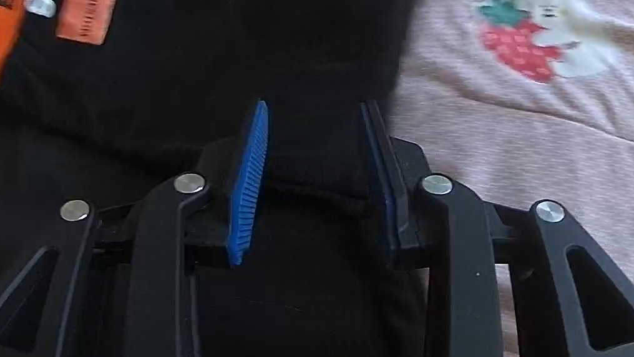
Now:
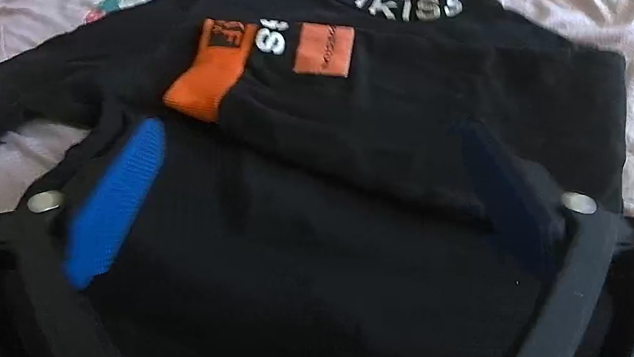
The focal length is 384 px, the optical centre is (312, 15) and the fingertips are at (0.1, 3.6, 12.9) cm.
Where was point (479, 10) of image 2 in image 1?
out of view
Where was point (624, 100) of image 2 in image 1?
[407, 10]
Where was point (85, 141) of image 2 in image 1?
out of view
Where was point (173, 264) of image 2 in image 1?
out of view
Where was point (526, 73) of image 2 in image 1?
[266, 4]
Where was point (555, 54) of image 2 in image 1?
out of view
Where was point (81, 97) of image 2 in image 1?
out of view
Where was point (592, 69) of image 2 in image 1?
out of view
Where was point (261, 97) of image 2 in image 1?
[30, 63]
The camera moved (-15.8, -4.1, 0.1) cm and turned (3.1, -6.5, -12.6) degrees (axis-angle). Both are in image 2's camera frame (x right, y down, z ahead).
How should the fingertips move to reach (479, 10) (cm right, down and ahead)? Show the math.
Same point in image 1: out of view, so can't triangulate
Depth ≈ 30.2 cm
Right of the camera ≈ 14.1 cm
Down from the camera ≈ -0.5 cm
From the fingertips = (right, down, depth) - fingertips = (14.1, -0.5, 30.2) - (0.1, 3.6, 12.9) = (14.0, -4.1, 17.3) cm
Between the fingers? no
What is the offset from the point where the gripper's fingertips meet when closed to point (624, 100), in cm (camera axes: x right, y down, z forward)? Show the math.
Same point in image 1: (407, 10)
Lens distortion: too large to triangulate
Depth ≈ 21.2 cm
Right of the camera ≈ 23.5 cm
Down from the camera ≈ 6.4 cm
From the fingertips = (right, down, depth) - fingertips = (23.5, 6.4, 21.2) - (0.1, 3.6, 12.9) = (23.4, 2.8, 8.3) cm
Between the fingers? no
